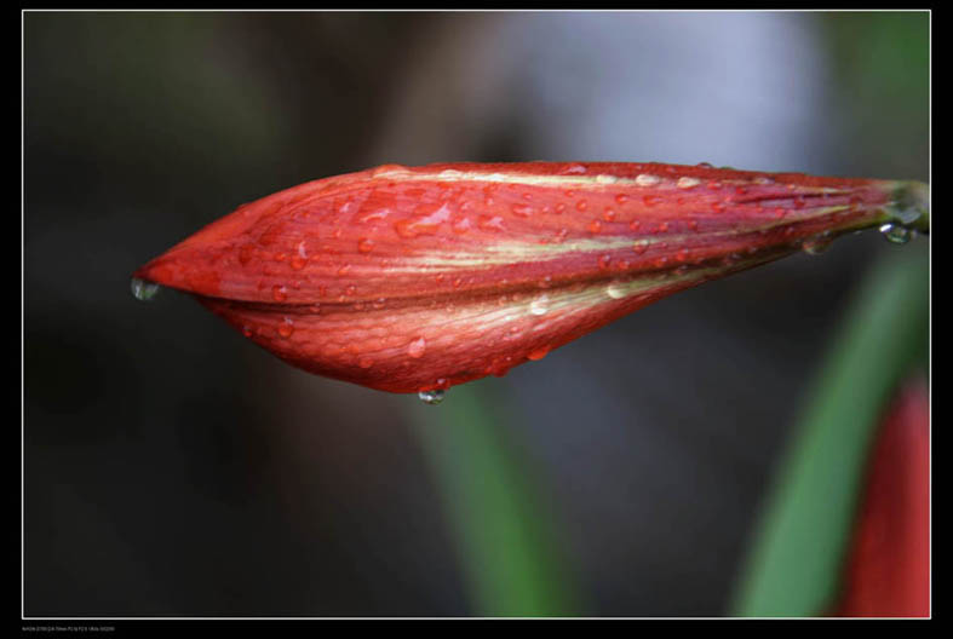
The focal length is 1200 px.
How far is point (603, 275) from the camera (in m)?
0.134
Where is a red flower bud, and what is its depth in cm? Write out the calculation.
Position in the image: (498, 259)
Edges: (141, 277), (922, 205)
Size in the image = √((922 − 141)² + (277 − 205)²) = 784 px
Actual size ≈ 8.8 cm
Depth = focal length × actual size / size in the image = 1200 × 8.8 / 784 = 13.5 cm
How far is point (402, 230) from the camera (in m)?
0.133
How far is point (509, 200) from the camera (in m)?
0.135
